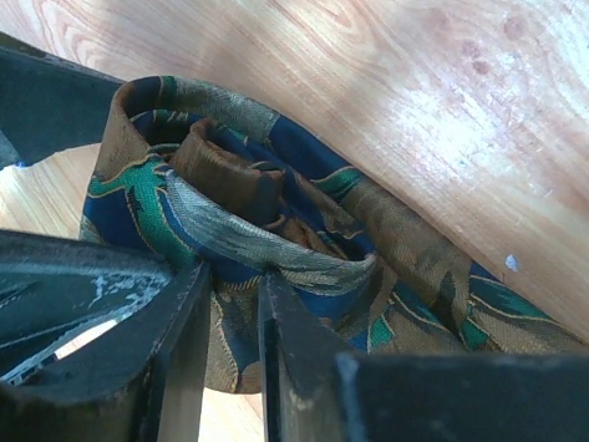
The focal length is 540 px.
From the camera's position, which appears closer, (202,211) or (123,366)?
(123,366)

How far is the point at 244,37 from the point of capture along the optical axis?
0.178 metres

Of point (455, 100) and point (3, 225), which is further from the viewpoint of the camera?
point (3, 225)

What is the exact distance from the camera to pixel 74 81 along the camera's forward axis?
6.78 inches

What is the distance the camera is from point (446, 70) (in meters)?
0.142

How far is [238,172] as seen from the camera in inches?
5.48

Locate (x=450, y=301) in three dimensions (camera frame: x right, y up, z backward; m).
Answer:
(0.041, -0.021, -0.146)

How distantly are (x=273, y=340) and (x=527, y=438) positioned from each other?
6.4 centimetres

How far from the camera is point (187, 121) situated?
0.532 ft

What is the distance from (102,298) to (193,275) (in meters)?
0.028

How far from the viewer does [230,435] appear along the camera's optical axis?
0.226m

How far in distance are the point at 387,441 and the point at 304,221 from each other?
4.80 inches

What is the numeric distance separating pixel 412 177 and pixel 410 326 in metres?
0.042

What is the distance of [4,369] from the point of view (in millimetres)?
138

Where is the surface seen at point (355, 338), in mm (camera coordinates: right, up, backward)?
(17, -33, -153)

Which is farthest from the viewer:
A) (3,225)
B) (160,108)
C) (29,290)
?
(3,225)

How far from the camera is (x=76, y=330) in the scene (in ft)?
0.467

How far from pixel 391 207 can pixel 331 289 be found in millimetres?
32

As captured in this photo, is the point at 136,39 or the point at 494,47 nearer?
the point at 494,47

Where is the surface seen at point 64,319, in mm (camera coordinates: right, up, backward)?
(-62, -26, -139)

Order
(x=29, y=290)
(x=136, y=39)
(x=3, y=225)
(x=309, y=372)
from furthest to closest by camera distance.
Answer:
(x=3, y=225) → (x=136, y=39) → (x=29, y=290) → (x=309, y=372)

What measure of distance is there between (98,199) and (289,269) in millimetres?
56

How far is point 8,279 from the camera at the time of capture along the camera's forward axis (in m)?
0.120
